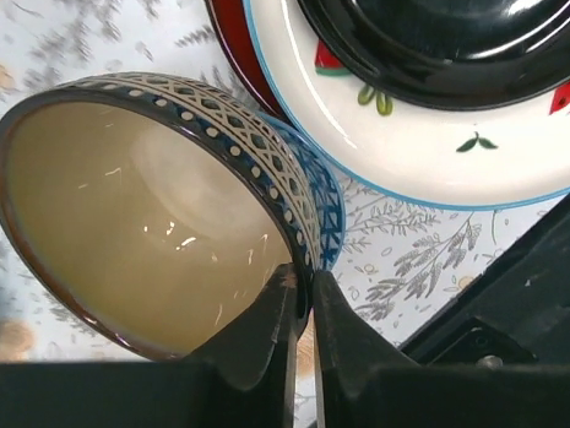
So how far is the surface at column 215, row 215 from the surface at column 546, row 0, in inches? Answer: Around 6.2 in, point to point.
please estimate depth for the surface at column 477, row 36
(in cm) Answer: Close to 19.4 cm.
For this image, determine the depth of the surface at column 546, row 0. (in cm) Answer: About 18.5 cm.
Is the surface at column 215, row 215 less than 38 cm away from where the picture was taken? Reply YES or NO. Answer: YES
